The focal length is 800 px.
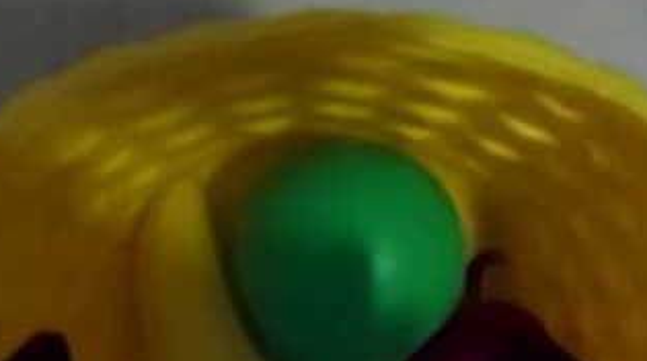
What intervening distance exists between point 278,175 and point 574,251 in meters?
0.09

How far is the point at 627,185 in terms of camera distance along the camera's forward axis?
20.3 centimetres

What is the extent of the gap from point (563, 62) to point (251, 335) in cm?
12.0

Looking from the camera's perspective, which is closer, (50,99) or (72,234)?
(50,99)

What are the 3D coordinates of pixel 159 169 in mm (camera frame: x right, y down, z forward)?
(-48, -3, 231)

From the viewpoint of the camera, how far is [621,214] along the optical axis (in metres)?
0.21

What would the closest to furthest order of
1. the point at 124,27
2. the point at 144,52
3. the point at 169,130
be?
the point at 144,52 → the point at 169,130 → the point at 124,27

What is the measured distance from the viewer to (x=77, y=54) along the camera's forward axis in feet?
0.94

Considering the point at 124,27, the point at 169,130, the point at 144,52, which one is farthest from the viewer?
the point at 124,27

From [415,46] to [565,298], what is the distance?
0.10m

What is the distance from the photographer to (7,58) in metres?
0.29

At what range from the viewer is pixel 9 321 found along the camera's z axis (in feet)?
0.67

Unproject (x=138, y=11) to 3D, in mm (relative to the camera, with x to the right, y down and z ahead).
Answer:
(-69, -63, 288)

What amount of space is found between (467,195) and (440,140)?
3.1cm

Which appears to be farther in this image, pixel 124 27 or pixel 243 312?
pixel 124 27

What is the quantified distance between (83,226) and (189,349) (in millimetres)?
49

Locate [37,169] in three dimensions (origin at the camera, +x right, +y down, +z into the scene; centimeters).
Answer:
(-7.3, -0.2, 19.5)

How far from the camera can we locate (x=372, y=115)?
227mm

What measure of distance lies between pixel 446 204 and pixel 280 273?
55mm

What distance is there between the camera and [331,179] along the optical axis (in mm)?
230

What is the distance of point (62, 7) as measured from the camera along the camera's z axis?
288 millimetres

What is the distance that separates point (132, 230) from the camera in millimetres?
244

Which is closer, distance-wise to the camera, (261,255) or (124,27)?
(261,255)
